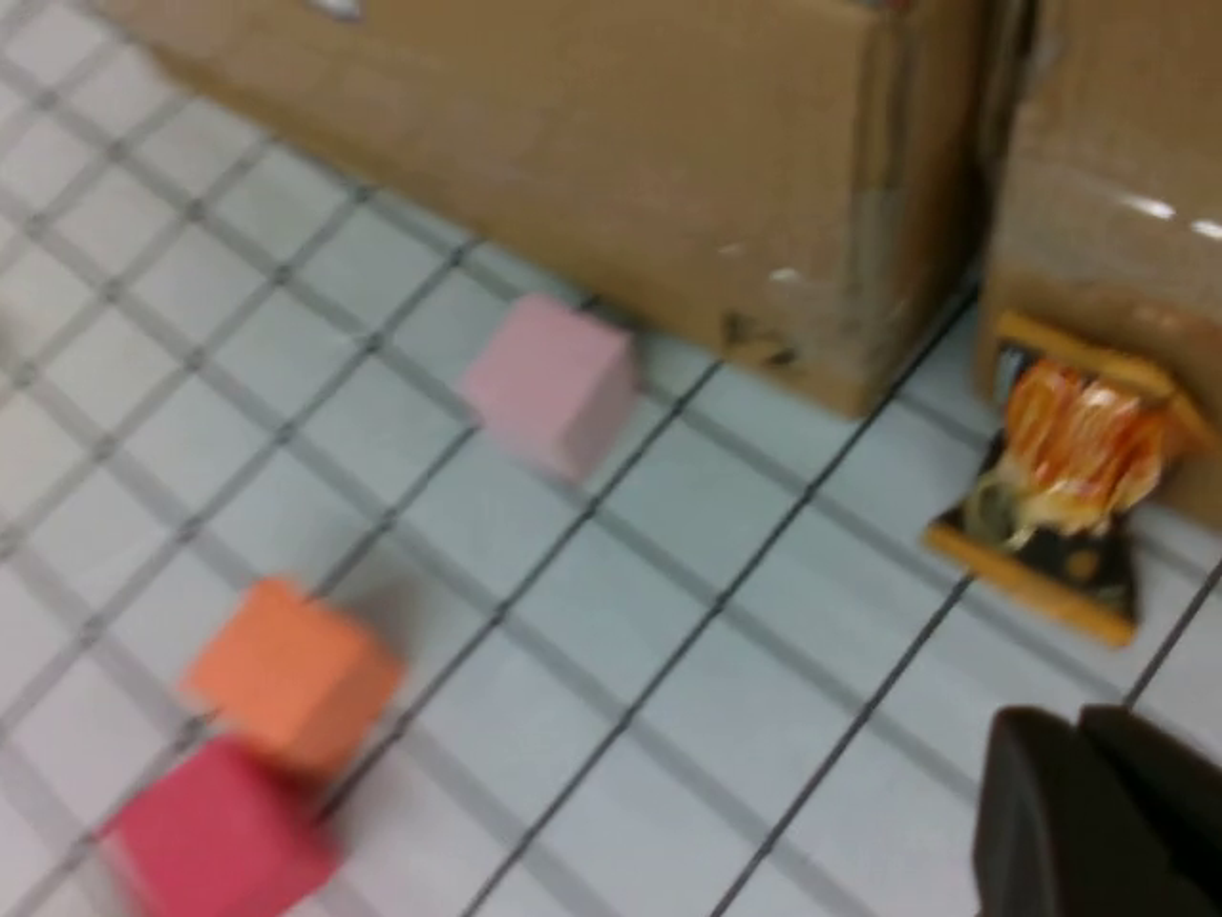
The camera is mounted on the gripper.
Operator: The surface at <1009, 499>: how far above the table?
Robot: roughly 2.9 cm
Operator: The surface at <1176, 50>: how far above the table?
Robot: roughly 16.0 cm
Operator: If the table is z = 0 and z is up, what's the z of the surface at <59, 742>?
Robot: roughly 0.0 cm
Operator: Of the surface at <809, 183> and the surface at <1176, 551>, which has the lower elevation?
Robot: the surface at <1176, 551>
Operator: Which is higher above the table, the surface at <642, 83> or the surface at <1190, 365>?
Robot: the surface at <642, 83>
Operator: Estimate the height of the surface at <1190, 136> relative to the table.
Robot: roughly 14.5 cm
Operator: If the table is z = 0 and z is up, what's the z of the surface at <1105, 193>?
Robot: roughly 12.5 cm
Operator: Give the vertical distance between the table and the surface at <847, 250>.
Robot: roughly 9.4 cm
